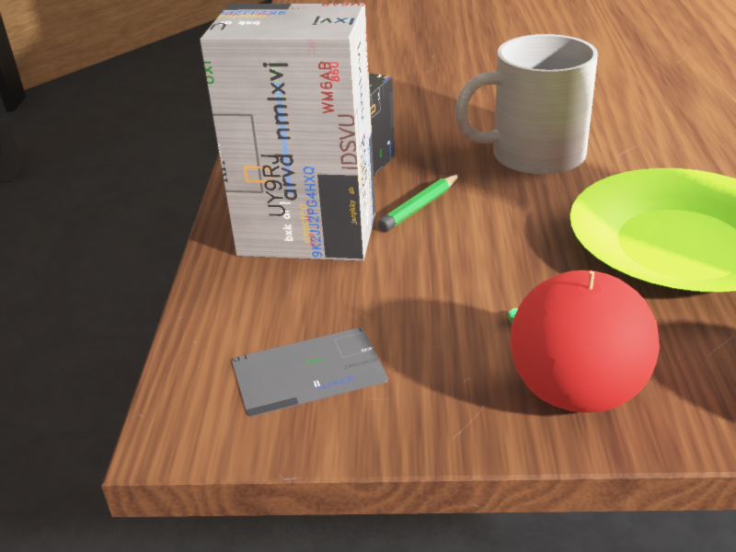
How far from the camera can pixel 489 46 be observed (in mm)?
934

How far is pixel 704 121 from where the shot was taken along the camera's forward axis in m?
0.763

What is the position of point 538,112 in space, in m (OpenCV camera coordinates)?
(0.134, -0.128, 0.671)

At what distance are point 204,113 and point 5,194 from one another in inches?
24.79

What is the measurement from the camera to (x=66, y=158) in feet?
7.730

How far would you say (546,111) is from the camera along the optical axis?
669 millimetres

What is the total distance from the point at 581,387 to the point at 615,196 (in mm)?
244

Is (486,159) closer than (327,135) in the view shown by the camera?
No

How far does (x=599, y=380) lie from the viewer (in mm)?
439

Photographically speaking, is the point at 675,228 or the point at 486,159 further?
the point at 486,159

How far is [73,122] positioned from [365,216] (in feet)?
7.091

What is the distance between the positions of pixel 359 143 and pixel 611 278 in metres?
0.195

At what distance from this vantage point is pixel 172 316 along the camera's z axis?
0.571m

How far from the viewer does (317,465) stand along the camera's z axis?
0.459m

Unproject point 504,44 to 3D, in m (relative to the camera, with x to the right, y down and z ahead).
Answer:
(0.112, -0.189, 0.698)

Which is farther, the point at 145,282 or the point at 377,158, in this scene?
the point at 145,282

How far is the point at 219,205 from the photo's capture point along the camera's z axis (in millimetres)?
686
